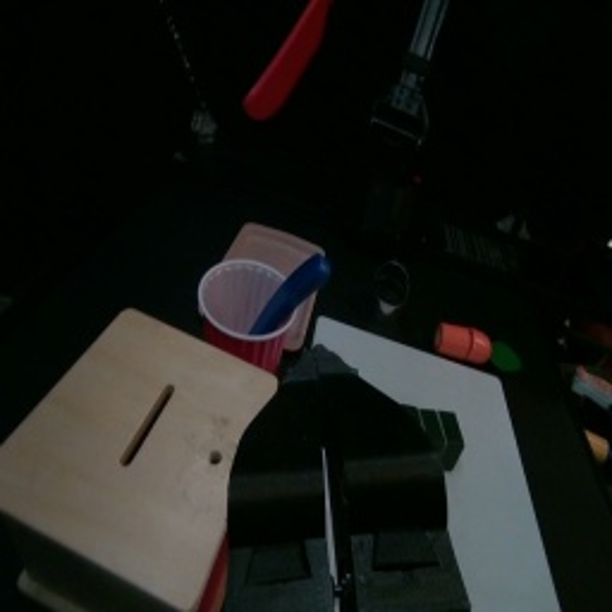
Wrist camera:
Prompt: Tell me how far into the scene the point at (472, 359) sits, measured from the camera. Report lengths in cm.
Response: About 54.0 centimeters.

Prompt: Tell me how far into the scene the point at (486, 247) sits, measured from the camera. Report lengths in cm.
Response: About 78.0 centimeters.

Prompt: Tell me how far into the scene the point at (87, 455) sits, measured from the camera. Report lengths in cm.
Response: About 23.3 centimeters.

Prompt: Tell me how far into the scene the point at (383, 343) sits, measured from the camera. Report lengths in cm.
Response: About 53.4 centimeters.

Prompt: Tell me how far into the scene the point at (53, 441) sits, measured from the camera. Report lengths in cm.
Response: About 23.5 centimeters.

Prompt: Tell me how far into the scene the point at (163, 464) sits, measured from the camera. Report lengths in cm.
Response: About 23.8 centimeters.

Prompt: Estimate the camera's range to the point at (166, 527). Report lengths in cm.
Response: About 21.5 centimeters.

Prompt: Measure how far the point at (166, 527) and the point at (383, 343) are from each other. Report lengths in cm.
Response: About 37.8 centimeters.

